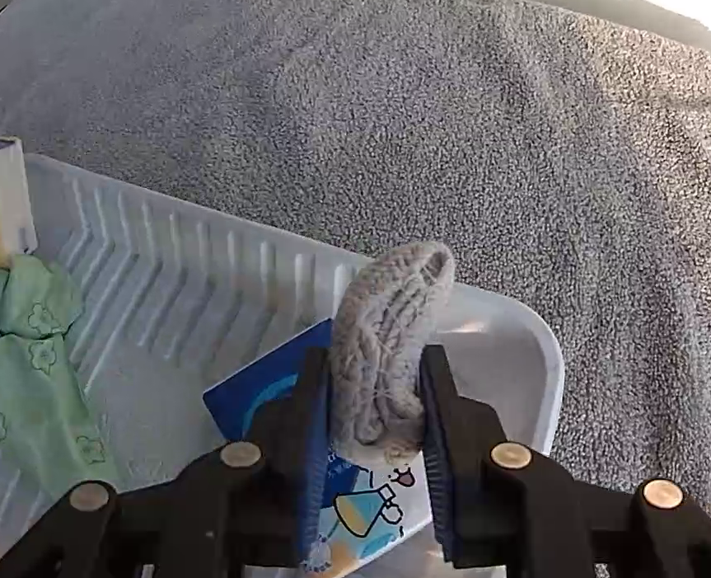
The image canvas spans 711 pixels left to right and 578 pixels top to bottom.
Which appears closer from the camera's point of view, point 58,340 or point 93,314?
point 58,340

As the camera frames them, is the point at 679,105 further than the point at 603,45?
No

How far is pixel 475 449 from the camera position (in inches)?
3.29

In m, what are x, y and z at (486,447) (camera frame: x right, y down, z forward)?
(0.023, 0.028, 0.084)

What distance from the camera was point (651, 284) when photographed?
0.19 metres

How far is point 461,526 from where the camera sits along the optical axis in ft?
0.23

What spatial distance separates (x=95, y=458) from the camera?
168 millimetres

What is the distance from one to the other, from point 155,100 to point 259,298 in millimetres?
149

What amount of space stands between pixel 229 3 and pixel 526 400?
1.012 feet

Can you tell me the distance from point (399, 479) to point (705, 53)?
1.074ft

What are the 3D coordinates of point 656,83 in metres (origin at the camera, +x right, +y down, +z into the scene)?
(0.179, -0.117, 0.243)

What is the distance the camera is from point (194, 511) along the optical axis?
0.222ft

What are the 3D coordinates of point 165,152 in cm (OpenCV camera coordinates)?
(-9.9, -6.8, 24.1)

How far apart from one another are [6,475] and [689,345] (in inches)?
11.45

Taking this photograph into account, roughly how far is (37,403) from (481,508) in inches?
6.39

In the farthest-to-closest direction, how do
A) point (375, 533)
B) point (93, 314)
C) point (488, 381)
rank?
point (93, 314)
point (488, 381)
point (375, 533)

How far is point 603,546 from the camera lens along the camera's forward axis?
0.218 ft

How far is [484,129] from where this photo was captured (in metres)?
0.23

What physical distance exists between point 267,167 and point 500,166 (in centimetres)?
10.9

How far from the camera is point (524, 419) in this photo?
14.9cm

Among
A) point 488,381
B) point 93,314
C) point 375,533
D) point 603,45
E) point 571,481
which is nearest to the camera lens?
point 571,481

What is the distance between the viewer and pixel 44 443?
15.6cm
